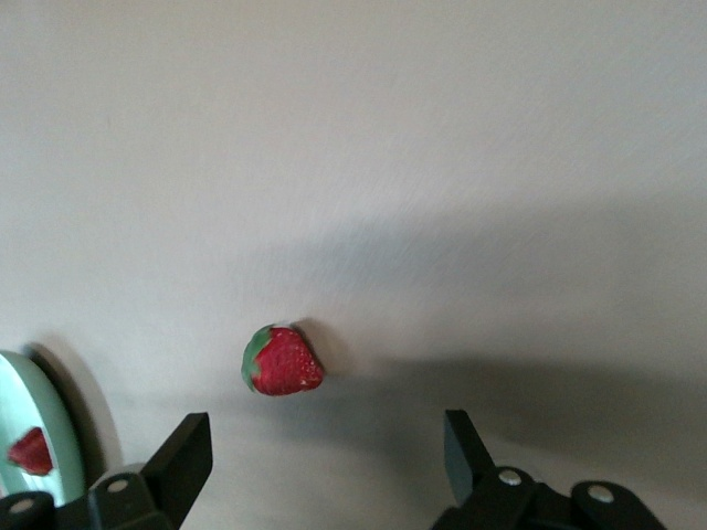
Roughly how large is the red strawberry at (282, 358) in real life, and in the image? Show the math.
Actual size ≈ 3.2 cm
Opposite edges: (282, 326), (282, 394)
Size in pixels = 394 - 326 = 68 px
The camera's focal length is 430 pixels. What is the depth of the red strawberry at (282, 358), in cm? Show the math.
Depth = focal length * actual size / size in pixels = 430 * 3.2 / 68 = 20.2 cm
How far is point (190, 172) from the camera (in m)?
0.234
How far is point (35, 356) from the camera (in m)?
0.407
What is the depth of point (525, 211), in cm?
14.3
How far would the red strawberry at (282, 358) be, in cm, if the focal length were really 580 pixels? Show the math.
Depth = focal length * actual size / size in pixels = 580 * 3.2 / 68 = 27.3 cm
